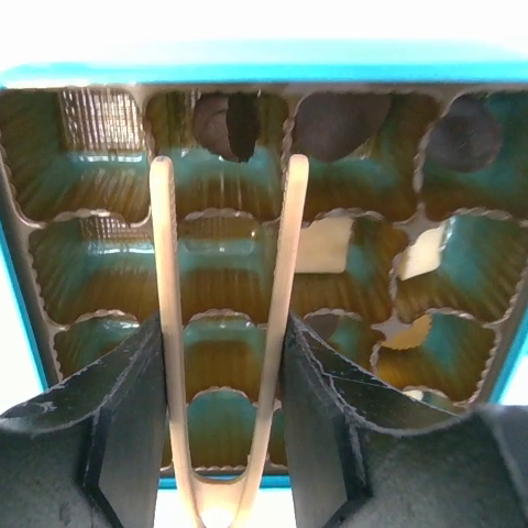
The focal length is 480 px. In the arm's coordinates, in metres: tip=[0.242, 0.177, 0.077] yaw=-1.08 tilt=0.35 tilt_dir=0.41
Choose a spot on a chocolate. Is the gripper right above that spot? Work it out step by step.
Chocolate: at (465, 140)
Spot straight below the gripper: (220, 227)
Gap right in the picture ~ 0.084 m
Gap up in the picture ~ 0.046 m
Picture right, in the arm's axes = (cos(yaw), sin(yaw)) = (cos(-1.08), sin(-1.08)) = (0.471, -0.882)
Picture up, in the arm's axes = (-sin(yaw), cos(yaw)) = (0.882, 0.471)
Move = gap right * picture right + gap up * picture up = 0.084 * (0.471, -0.882) + 0.046 * (0.882, 0.471) = (0.080, -0.052) m
New position = tip + move = (0.242, 0.177) + (0.080, -0.052) = (0.322, 0.125) m
Length of the move = sqrt(0.080**2 + (-0.052)**2) = 0.095 m
Lined up (within 0.02 m)? 0.095 >= 0.02, so no
